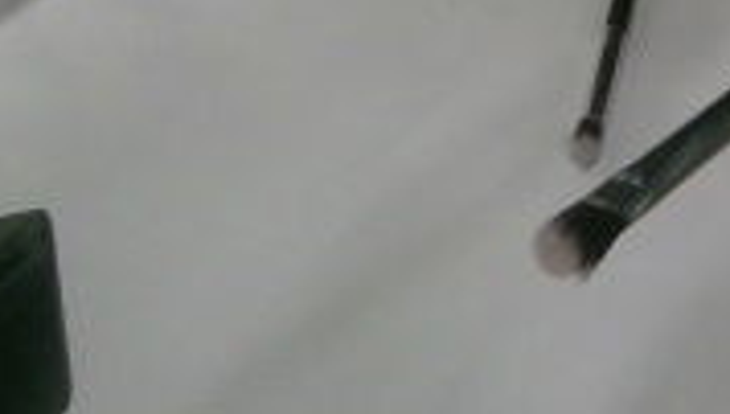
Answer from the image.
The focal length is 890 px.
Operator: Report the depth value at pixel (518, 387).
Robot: 8.3 inches
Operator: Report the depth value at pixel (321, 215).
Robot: 9.3 inches
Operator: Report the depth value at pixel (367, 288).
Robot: 8.8 inches
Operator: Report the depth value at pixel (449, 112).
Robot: 10.2 inches
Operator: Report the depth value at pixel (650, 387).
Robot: 8.3 inches
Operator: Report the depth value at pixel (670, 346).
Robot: 8.6 inches
